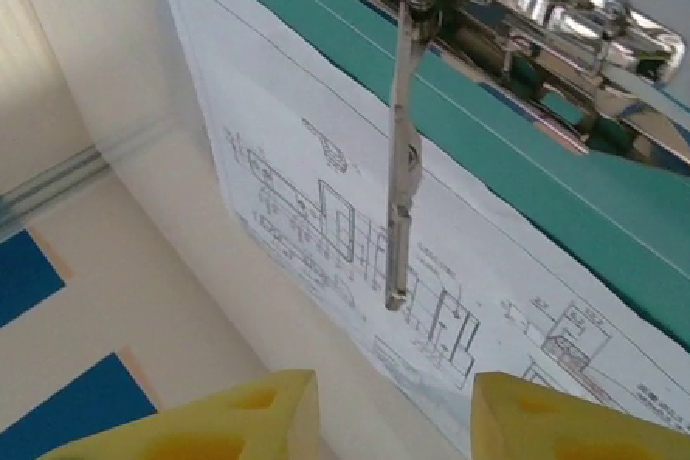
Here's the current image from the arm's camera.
Should the camera pan right to bring the metal clip located at [515, 2] to the centre of the shot?
yes
Suppose a robot drags the metal clip located at [515, 2] a little to the right. Relative to the image, is that away from the centre or toward the centre?
away from the centre
